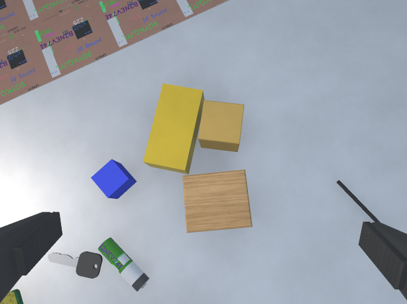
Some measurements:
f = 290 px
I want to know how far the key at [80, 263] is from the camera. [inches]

10.1 inches

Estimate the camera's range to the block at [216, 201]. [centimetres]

20.1 centimetres

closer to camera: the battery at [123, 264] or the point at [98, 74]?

The battery at [123, 264]

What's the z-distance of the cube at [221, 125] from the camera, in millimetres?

240 millimetres

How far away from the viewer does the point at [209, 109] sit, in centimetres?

24.3 centimetres

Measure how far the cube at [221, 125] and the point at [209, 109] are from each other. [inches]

0.7 inches

